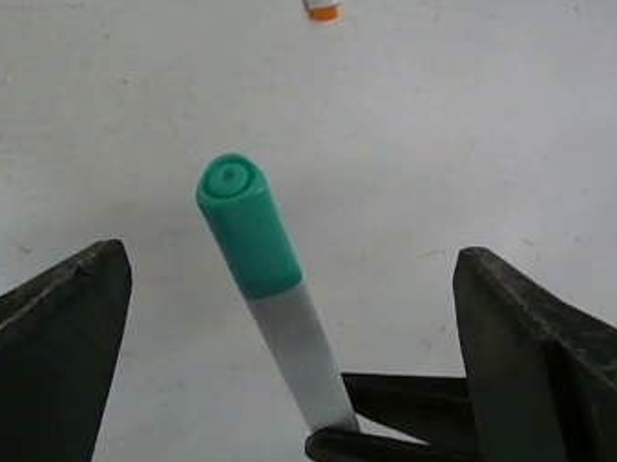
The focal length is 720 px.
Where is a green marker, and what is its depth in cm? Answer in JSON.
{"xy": [232, 196], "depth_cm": 12.3}
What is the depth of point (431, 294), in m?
0.411
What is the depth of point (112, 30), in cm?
23.8
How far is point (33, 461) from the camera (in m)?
0.106
